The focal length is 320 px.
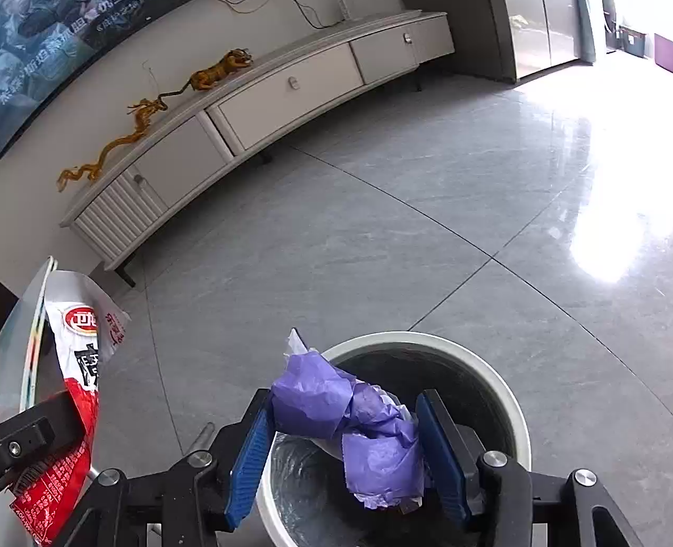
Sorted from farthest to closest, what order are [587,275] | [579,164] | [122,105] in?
1. [122,105]
2. [579,164]
3. [587,275]

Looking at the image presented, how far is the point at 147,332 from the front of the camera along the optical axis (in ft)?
2.886

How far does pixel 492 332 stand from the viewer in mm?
543

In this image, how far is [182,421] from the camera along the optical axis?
63.4 centimetres

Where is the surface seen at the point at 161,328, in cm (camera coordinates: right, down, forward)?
(-52.8, 15.1, 86.5)

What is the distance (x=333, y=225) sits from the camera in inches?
34.30

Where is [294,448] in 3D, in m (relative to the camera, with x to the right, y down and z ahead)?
(-0.046, 0.183, 0.304)

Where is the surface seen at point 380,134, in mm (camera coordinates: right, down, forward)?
(159, -522, 1128)

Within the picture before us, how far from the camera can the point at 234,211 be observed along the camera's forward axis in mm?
1115

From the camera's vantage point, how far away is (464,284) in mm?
628

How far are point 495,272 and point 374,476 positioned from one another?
0.625 meters

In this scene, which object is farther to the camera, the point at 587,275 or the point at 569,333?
the point at 587,275

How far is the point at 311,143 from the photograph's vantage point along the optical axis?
1.256 meters

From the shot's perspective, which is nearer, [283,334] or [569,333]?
[569,333]

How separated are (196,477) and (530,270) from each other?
69.5 centimetres

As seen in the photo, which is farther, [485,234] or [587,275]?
[485,234]

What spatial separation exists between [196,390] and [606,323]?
2.977ft

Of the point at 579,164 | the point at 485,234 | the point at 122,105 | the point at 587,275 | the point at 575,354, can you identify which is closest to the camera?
the point at 575,354

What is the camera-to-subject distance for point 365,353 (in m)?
0.317

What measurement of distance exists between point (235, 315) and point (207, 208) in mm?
630

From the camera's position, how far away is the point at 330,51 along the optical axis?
1.028 metres

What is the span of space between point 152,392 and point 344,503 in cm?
64.0

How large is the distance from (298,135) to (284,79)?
344 mm
